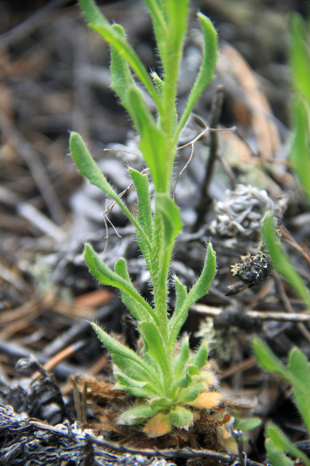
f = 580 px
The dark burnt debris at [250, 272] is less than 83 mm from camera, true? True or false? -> False.
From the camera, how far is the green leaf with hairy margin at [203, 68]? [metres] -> 0.133 m.
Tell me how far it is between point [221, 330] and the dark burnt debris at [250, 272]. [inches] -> 1.4 in.
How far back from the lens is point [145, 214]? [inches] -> 5.5 in.
